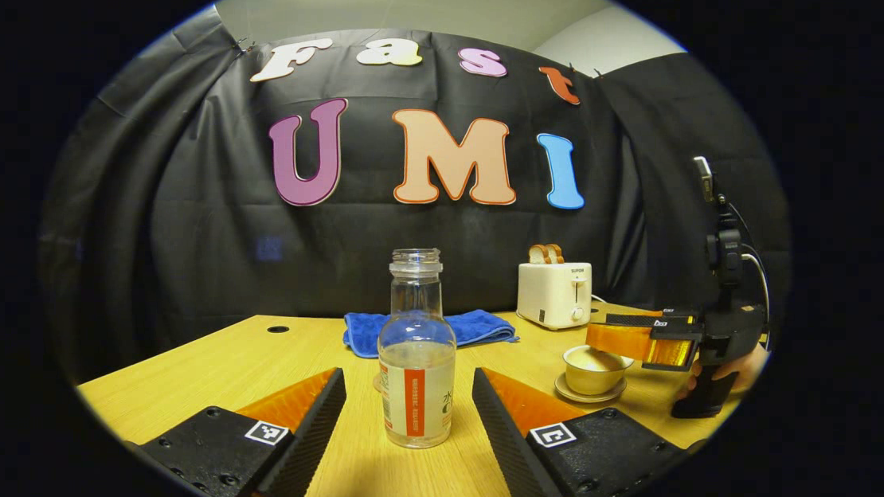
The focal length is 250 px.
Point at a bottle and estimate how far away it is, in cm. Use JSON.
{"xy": [417, 335], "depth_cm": 16.0}
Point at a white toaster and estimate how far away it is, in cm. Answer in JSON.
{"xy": [556, 283], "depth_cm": 45.6}
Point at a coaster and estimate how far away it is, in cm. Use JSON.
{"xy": [566, 391], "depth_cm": 20.4}
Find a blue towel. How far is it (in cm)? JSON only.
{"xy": [481, 327], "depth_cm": 46.0}
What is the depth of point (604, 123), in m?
0.612
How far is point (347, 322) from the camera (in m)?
0.473
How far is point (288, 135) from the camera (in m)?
0.557
